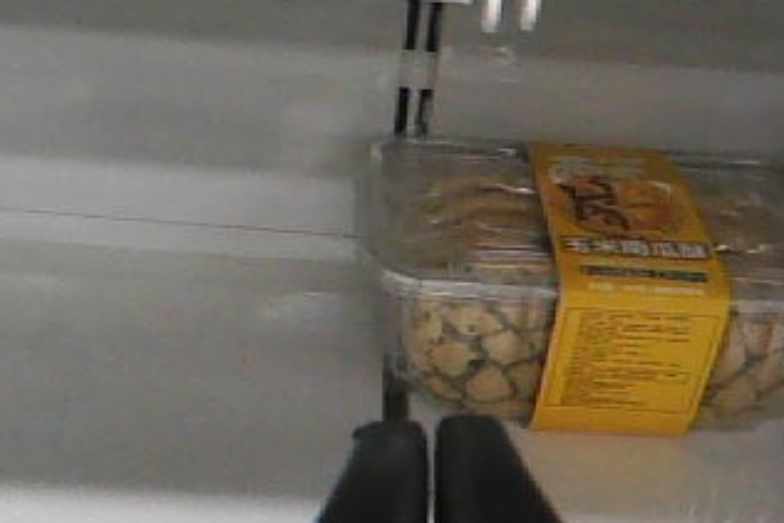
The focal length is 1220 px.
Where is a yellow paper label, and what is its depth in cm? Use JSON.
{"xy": [609, 283], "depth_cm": 52.6}
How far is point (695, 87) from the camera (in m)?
0.658
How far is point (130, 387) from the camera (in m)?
0.579
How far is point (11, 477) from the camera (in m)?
0.518
